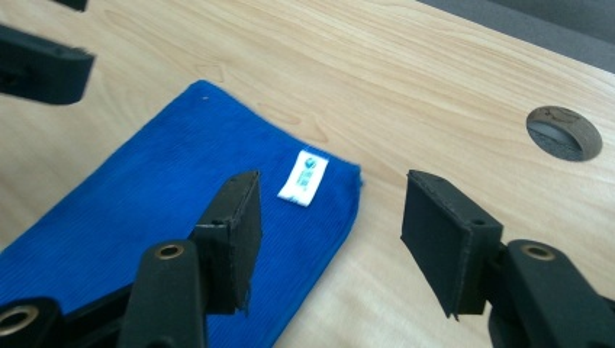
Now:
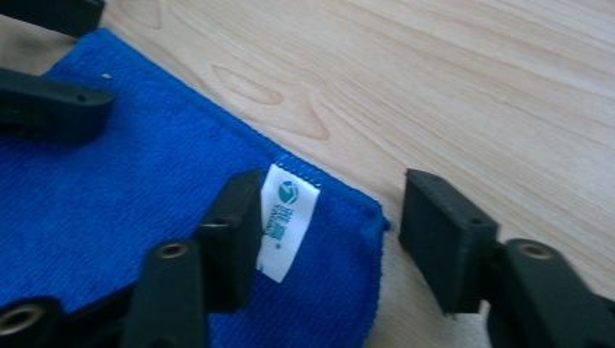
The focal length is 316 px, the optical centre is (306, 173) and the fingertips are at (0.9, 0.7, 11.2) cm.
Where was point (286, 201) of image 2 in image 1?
[309, 167]
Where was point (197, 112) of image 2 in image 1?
[255, 124]
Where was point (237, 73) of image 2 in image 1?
[272, 107]
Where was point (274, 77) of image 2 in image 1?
[294, 109]
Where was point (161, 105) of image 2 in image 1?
[235, 118]
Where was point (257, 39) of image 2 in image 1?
[283, 89]
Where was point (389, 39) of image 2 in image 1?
[359, 89]
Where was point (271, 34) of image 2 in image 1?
[291, 85]
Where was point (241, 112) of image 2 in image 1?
[279, 126]
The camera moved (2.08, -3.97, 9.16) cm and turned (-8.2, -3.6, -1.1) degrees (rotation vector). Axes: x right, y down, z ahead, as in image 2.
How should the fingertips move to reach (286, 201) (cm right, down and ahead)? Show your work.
Same point in image 1: (309, 167)
Lens distortion: small
With the camera's turn undone = (309, 167) rotated by (8.2, 3.6, 1.1) degrees = (330, 121)
Parallax in y = 121 − 201 = -80 px
Pixels from centre = 121 − 173 = -52 px
Depth = (focal length × move down − pixels from centre × move ahead) ÷ parallax = (316 × (-3.97) − (-52) × 9.16) ÷ (-80) = (-1254.52 − (-476.32)) ÷ (-80) = -778.2 ÷ (-80) = 9.7 cm
Right of the camera = (x − centre x) × depth ÷ focal length = (286 − 306) × 9.7 ÷ 316 = -0.6 cm
Down from the camera = (y − centre y) × depth ÷ focal length = (201 − 173) × 9.7 ÷ 316 = 0.9 cm
Offset = (right, down, depth) − fingertips = (-0.6, 0.9, 9.7) − (0.9, 0.7, 11.2) = (-1.5, 0.2, -1.5) cm
If I closed now, would that point be between the fingertips? yes
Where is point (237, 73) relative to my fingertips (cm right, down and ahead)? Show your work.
Same point in image 1: (272, 107)
Lens distortion: small
With the camera's turn undone = (272, 107) rotated by (8.2, 3.6, 1.1) degrees = (293, 58)
Parallax in x = 293 − 237 = 56 px
Pixels from centre = 293 − 306 = -13 px
Depth = (focal length × move right − pixels from centre × move ahead) ÷ parallax = (316 × 2.08 − (-13) × 9.16) ÷ 56 = (657.28 − (-119.08)) ÷ 56 = 776.36 ÷ 56 = 13.9 cm
Right of the camera = (x − centre x) × depth ÷ focal length = (237 − 306) × 13.9 ÷ 316 = -3.0 cm
Down from the camera = (y − centre y) × depth ÷ focal length = (73 − 173) × 13.9 ÷ 316 = -4.4 cm
Offset = (right, down, depth) − fingertips = (-3.0, -4.4, 13.9) − (0.9, 0.7, 11.2) = (-3.9, -5.1, 2.7) cm
If I closed now, would that point be between the fingertips? no
